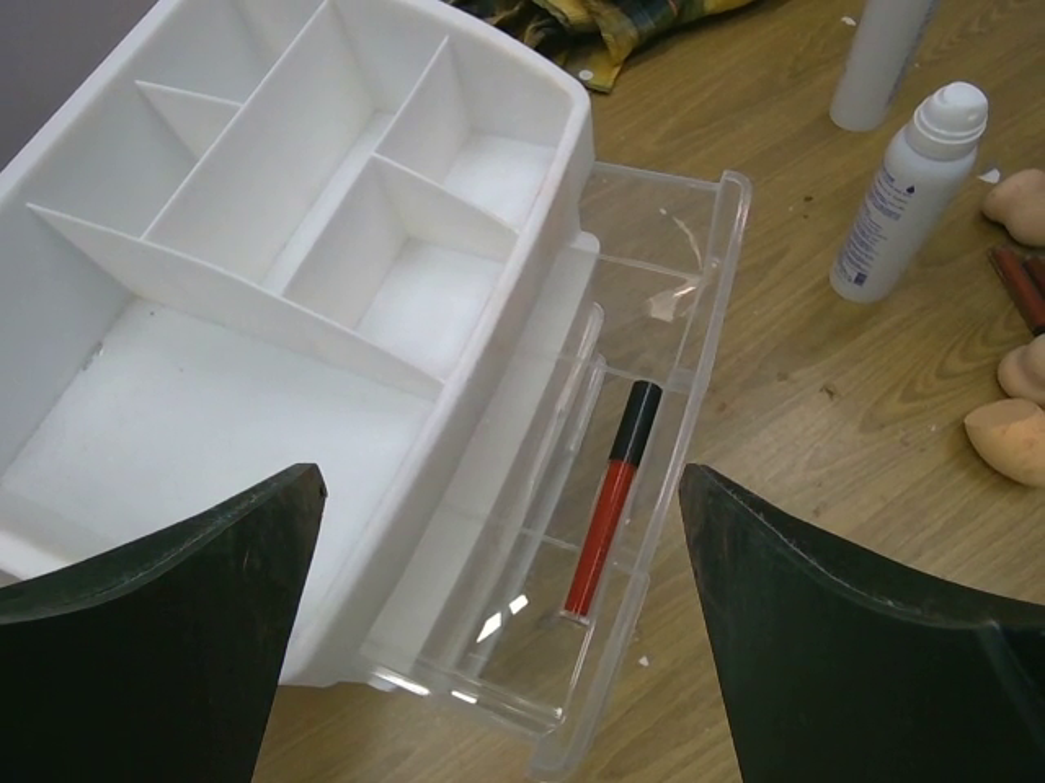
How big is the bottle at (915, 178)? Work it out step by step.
Real size: about 15.1 cm
Endpoints: (839, 292), (975, 89)
Apparent size = sqrt((975 - 839)^2 + (292 - 89)^2) = 244 px
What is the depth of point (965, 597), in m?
0.07
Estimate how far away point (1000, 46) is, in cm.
52.6
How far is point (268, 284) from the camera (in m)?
0.26
